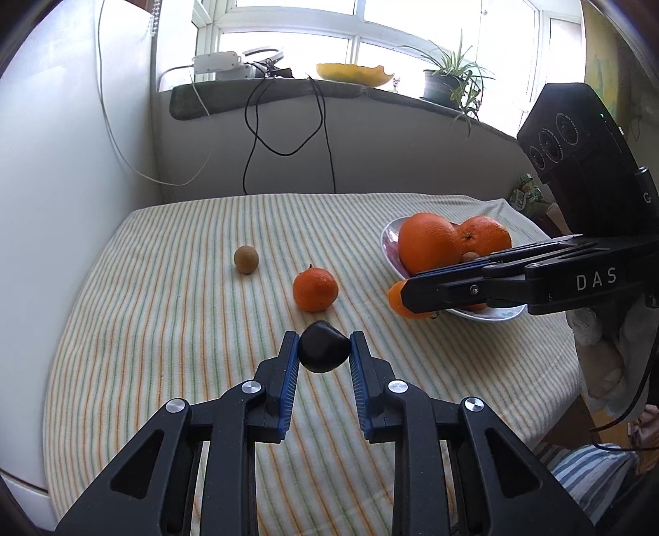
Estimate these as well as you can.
Relative to the camera, the dark plum at (323, 347) sits at a depth of 106 millimetres.
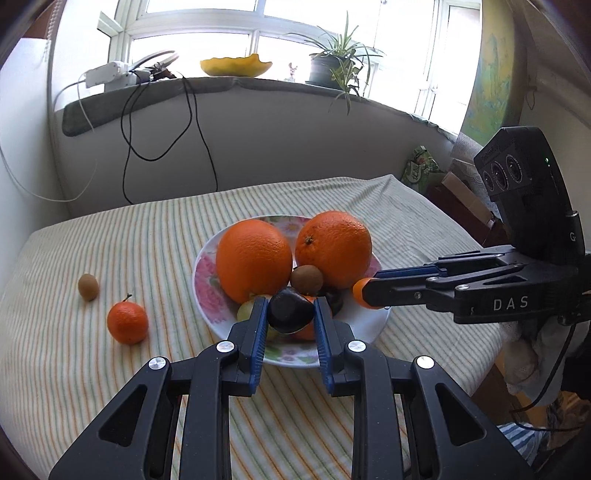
Relative to the camera, the spot at pixel (366, 255) sits at a depth of 187 millimetres.
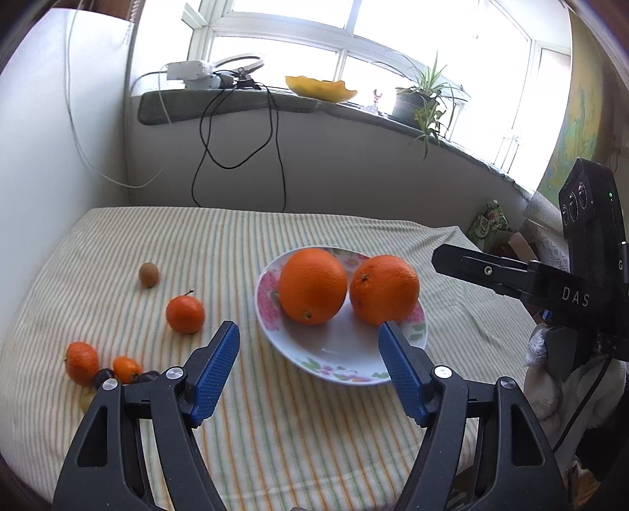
Relative to the camera, the kiwi at (148, 274) sits at a depth of 217 millimetres.
